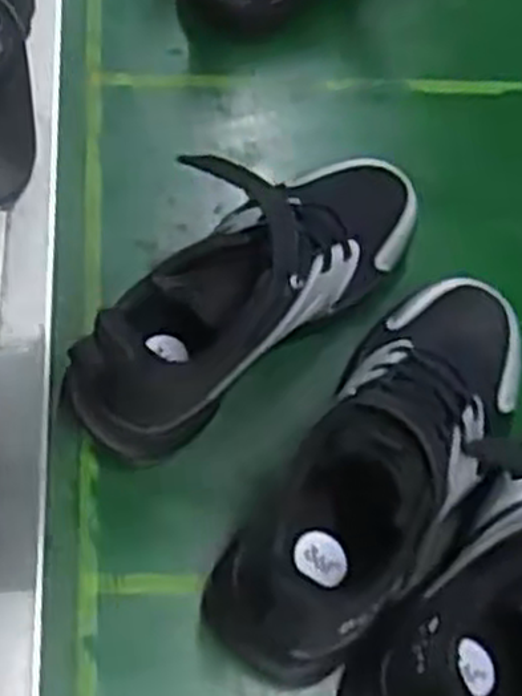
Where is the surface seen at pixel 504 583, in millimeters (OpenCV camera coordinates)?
(107, 104, 465)

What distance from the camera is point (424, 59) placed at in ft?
2.21

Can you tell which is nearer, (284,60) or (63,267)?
(63,267)

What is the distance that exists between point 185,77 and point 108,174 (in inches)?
3.76

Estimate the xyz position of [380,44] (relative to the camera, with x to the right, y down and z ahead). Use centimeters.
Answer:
(8.4, -21.3, 67.1)

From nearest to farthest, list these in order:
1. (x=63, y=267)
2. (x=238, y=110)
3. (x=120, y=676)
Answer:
(x=120, y=676) < (x=63, y=267) < (x=238, y=110)

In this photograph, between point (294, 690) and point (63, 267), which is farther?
point (63, 267)

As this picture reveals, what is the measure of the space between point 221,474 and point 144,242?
0.501 ft

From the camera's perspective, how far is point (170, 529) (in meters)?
0.54

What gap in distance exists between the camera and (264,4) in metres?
0.65

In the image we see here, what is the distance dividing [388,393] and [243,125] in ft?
0.78

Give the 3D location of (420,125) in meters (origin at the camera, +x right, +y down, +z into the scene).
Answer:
(0.107, -0.152, 0.659)

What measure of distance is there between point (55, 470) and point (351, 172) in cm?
24.7

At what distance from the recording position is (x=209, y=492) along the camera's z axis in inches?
21.66

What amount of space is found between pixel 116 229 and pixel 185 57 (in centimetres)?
14.5

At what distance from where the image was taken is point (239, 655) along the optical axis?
50.8 centimetres

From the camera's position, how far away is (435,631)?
1.552 feet

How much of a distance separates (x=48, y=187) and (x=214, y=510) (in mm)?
219

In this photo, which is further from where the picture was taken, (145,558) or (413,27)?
(413,27)

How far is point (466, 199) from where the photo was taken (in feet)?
2.10

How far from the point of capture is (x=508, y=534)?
0.51m

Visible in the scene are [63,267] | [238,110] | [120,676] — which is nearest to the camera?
[120,676]

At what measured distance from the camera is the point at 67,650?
50.5cm
